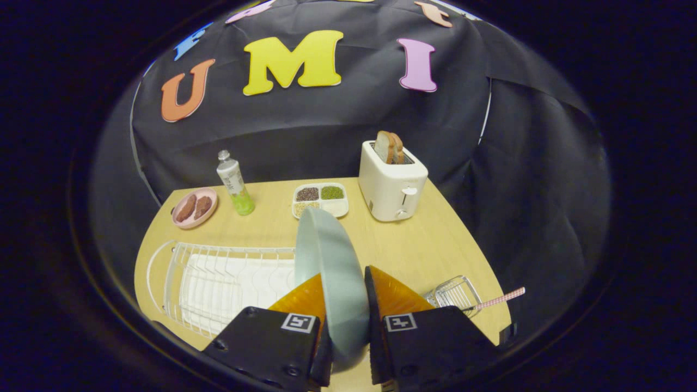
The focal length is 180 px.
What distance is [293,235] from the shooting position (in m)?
0.42

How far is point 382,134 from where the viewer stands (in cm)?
43.5

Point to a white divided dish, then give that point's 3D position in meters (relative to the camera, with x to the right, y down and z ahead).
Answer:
[321,200], at (-0.096, 0.001, 0.517)

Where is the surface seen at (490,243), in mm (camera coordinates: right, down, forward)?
(654, 236, 622)

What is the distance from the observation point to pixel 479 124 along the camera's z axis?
2.025 feet

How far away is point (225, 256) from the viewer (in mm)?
322

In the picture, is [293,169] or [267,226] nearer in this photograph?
[267,226]

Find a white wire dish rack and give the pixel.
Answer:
(218,282)

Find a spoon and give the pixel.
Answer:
(499, 300)

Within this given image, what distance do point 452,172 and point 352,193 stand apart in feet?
1.91

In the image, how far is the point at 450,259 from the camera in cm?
37.6

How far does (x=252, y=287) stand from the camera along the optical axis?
0.916ft

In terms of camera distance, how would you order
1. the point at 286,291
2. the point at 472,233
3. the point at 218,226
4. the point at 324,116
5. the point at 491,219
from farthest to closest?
the point at 472,233
the point at 491,219
the point at 324,116
the point at 218,226
the point at 286,291

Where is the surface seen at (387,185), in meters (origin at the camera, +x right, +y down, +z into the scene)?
(0.076, -0.039, 0.392)

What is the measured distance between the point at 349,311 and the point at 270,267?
0.33 meters

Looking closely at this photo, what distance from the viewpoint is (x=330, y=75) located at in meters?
0.43

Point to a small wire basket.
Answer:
(455, 294)

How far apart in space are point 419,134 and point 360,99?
292mm

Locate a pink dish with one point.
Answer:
(195,207)

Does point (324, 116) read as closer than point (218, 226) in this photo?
No

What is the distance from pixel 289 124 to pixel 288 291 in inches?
22.58

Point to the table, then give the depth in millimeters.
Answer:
[414,250], 404 millimeters

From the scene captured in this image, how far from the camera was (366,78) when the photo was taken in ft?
1.49
